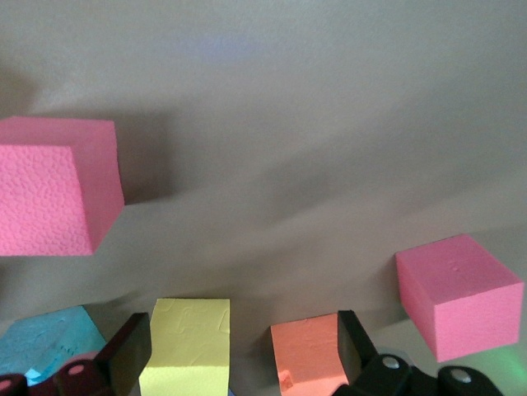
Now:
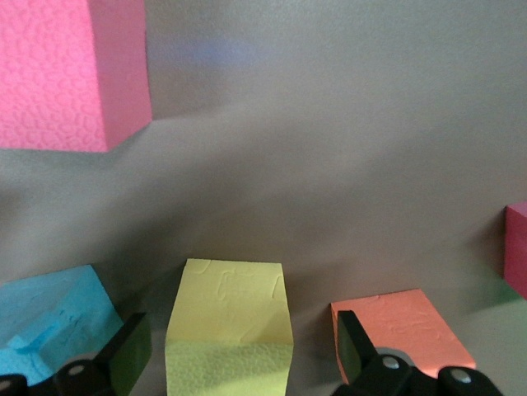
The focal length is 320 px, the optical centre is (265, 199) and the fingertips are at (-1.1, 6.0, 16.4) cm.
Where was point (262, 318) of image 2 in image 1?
[209, 346]
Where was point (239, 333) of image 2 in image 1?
[192, 359]
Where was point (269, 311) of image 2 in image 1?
[215, 340]
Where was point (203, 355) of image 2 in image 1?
[165, 377]
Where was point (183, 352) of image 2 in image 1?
[151, 375]
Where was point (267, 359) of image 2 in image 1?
[210, 378]
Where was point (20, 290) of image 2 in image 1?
[28, 329]
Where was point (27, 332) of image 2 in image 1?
[38, 366]
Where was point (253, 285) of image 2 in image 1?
[205, 319]
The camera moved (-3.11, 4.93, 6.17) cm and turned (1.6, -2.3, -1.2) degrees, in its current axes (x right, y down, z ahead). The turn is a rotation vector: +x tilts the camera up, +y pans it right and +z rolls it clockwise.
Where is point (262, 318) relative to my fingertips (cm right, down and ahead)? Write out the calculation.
Match in image 1: (209, 346)
Lens distortion: small
With the camera's turn undone = (209, 346) rotated by (-1.6, 2.3, 1.2) degrees = (218, 355)
Disparity in x = 218 - 262 = -44 px
Pixels from centre = 218 - 265 = -47 px
Depth = (focal length × move right - pixels from centre × move ahead) / disparity = (320 × (-3.11) - (-47) × 6.17) / (-44) = (-995.2 - (-289.99)) / (-44) = -705.21 / (-44) = 16.0 cm
Right of the camera = (x - centre x) × depth / focal length = (262 - 265) × 16.0 / 320 = -0.1 cm
Down from the camera = (y - centre y) × depth / focal length = (318 - 199) × 16.0 / 320 = 6.0 cm
From the fingertips = (right, down, depth) - fingertips = (-0.1, 6.0, 16.0) - (-1.1, 6.0, 16.4) = (1.0, 0.0, -0.4) cm
If I closed now, would that point be between the fingertips? yes
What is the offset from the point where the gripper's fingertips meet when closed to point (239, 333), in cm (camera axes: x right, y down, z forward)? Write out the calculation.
Match in image 1: (192, 359)
Lens distortion: small
With the camera's turn undone = (192, 359) rotated by (-1.6, 2.3, 1.2) degrees = (201, 367)
Disparity in x = 201 - 239 = -38 px
Pixels from centre = 201 - 265 = -64 px
Depth = (focal length × move right - pixels from centre × move ahead) / disparity = (320 × (-3.11) - (-64) × 6.17) / (-38) = (-995.2 - (-394.88)) / (-38) = -600.32 / (-38) = 15.8 cm
Right of the camera = (x - centre x) × depth / focal length = (239 - 265) × 15.8 / 320 = -1.3 cm
Down from the camera = (y - centre y) × depth / focal length = (333 - 199) × 15.8 / 320 = 6.6 cm
From the fingertips = (right, down, depth) - fingertips = (-1.3, 6.6, 15.8) - (-1.1, 6.0, 16.4) = (-0.2, 0.6, -0.6) cm
If I closed now, would that point be between the fingertips? yes
